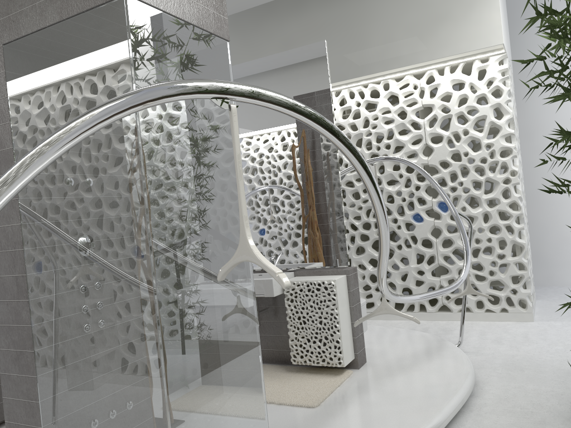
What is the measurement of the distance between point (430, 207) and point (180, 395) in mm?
4652

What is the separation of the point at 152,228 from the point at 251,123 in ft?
8.90

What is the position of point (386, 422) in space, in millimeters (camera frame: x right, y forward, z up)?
(636, 3126, -1317)

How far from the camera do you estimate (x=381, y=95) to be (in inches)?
251

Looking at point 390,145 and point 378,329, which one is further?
point 390,145

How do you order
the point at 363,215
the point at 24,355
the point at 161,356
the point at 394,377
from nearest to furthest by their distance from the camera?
the point at 161,356 < the point at 24,355 < the point at 394,377 < the point at 363,215

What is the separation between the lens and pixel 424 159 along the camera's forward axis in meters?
6.17

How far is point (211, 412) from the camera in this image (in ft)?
7.92

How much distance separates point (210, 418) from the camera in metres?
2.40

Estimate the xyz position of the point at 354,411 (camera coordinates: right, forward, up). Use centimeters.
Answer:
(47, 335, -133)

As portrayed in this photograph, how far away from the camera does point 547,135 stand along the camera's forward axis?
752 centimetres

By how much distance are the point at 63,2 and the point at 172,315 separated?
1.56m

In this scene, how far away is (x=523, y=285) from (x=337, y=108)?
3.22m

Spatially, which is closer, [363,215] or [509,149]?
[509,149]

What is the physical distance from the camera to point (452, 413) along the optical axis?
326 centimetres

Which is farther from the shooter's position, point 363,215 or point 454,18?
point 363,215

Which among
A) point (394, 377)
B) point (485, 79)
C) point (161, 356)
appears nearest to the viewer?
point (161, 356)

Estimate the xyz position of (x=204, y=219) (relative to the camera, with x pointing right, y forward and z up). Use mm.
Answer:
(-410, 2497, -30)

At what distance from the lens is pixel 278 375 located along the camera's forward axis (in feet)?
13.7

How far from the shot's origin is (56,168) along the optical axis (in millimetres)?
2422

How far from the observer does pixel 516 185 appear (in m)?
5.86

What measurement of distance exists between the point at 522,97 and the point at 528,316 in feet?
12.0

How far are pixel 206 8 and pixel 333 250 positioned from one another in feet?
7.81
